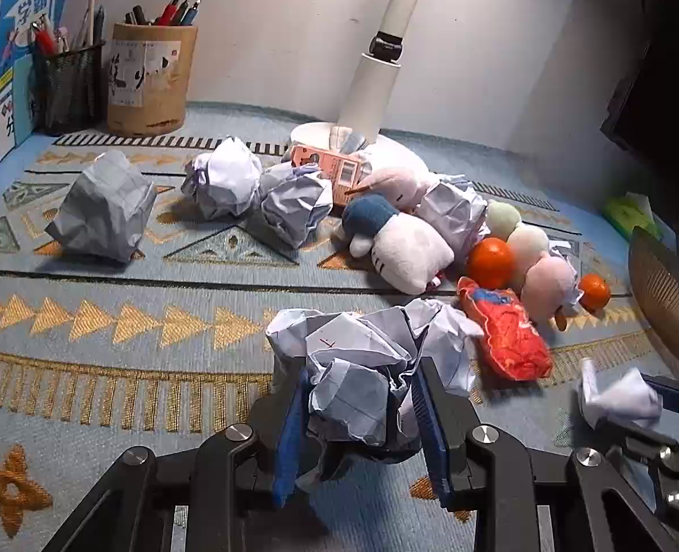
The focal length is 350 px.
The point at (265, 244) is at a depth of 23.5 cm.
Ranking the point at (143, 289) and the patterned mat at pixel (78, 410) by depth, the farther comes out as the point at (143, 289).
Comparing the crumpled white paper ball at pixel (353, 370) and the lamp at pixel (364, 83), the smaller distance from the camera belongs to the crumpled white paper ball.
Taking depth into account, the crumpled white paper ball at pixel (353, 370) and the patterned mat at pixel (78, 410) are 12.7 cm apart.
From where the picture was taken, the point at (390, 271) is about 21.8 cm away.
